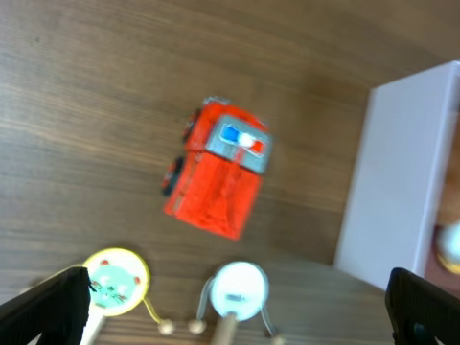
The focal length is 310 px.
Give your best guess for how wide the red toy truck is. 0.058 m
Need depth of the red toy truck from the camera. 0.201 m
